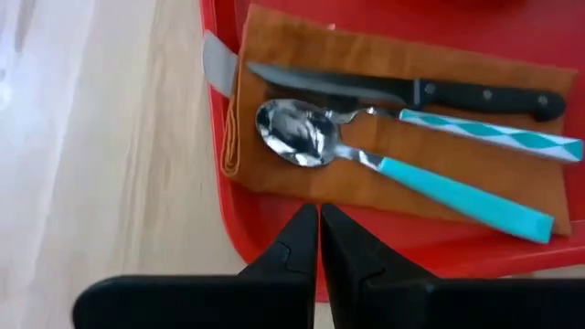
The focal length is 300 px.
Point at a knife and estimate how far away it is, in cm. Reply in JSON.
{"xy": [490, 100], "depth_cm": 19.8}
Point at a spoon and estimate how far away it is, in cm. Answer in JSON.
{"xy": [299, 132], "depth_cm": 19.2}
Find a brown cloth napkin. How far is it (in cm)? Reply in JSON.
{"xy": [289, 41], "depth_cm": 20.3}
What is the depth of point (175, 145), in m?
0.206
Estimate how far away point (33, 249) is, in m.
0.191
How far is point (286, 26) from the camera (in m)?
0.201
